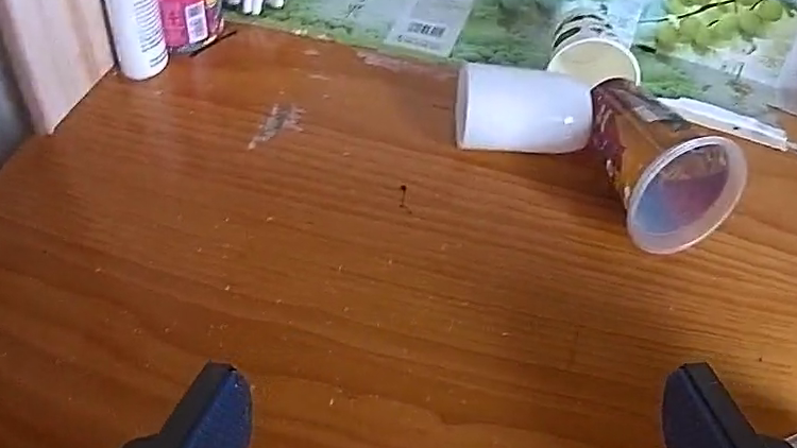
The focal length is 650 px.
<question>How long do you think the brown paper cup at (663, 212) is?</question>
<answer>11.2 cm</answer>
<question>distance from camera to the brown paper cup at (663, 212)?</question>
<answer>43.4 cm</answer>
